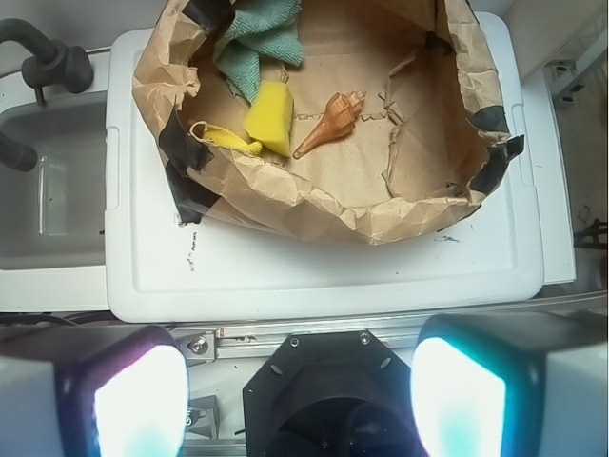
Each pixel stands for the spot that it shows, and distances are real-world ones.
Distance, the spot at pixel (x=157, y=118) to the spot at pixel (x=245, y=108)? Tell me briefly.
roughly 124 millimetres
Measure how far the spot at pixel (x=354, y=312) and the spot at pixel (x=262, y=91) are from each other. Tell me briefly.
Just about 222 millimetres.
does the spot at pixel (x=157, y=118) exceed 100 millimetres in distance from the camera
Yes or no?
Yes.
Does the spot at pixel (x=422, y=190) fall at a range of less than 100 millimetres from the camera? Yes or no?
No.
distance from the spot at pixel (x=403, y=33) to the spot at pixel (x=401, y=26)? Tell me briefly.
Somewhere around 8 millimetres.
